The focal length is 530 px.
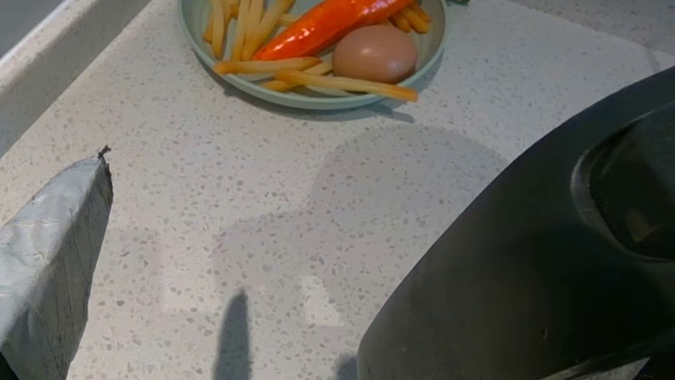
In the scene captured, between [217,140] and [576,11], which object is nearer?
[217,140]

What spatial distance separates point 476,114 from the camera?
0.398 metres

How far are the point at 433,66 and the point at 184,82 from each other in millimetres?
191

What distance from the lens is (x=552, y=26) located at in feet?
1.529

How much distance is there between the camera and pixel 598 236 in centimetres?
6.5

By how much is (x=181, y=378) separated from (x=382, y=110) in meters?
0.231

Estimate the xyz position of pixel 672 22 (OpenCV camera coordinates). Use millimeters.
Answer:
(249, -126, 432)

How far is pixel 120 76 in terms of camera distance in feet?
1.220

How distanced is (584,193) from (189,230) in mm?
274

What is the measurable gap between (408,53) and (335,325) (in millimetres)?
194

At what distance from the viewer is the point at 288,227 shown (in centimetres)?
32.5

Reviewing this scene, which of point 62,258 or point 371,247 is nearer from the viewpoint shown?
point 62,258

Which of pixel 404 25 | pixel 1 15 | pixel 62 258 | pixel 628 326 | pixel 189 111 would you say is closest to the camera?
pixel 628 326

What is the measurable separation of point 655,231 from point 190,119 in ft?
1.089

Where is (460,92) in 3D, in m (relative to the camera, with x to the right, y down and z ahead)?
(0.090, -0.072, 0.409)

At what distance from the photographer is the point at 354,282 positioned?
0.311m

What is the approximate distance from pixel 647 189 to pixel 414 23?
381 mm

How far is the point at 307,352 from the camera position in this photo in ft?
0.930

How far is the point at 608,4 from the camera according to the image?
1.427 feet

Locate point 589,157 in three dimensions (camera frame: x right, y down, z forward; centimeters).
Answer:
(3.0, -0.4, 6.9)

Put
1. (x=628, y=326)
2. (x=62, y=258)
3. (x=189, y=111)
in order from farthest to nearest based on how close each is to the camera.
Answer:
(x=189, y=111), (x=62, y=258), (x=628, y=326)

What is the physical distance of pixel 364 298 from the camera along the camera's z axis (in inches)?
12.08

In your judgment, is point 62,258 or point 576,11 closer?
point 62,258
